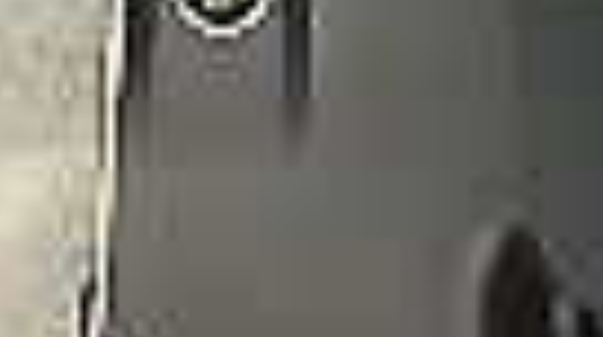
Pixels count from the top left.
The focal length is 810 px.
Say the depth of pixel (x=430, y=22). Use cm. Approx. 46.7 cm
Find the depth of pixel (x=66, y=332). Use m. Approx. 0.729 m
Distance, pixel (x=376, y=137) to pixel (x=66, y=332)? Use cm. Approx. 40.0 cm
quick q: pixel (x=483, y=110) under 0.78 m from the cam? Yep
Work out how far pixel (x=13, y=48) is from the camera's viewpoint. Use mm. Approx. 746 mm
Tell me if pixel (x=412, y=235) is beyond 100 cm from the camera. Nope
